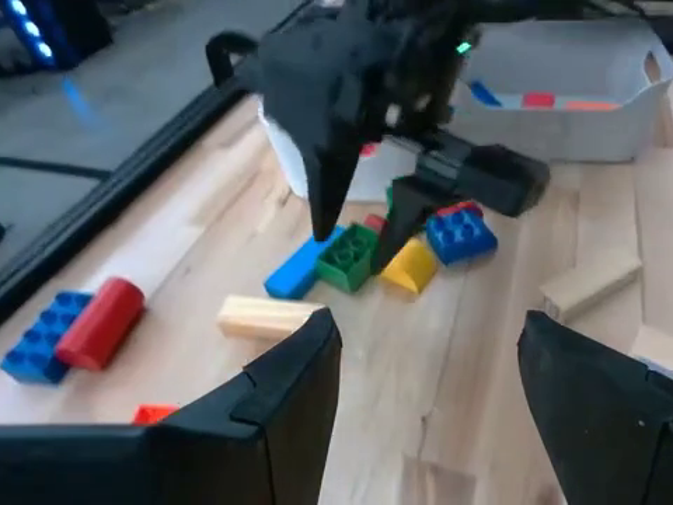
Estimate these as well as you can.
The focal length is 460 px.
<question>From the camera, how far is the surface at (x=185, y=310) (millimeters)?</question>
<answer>353 mm</answer>
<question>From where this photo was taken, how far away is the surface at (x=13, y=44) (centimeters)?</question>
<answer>370.8 cm</answer>
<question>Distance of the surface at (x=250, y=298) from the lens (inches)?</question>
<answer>13.0 in</answer>
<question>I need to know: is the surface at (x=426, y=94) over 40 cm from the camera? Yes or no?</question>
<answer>no</answer>
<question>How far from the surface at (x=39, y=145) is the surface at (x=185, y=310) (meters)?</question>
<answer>2.798 m</answer>
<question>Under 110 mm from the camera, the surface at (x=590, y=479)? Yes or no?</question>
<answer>yes</answer>
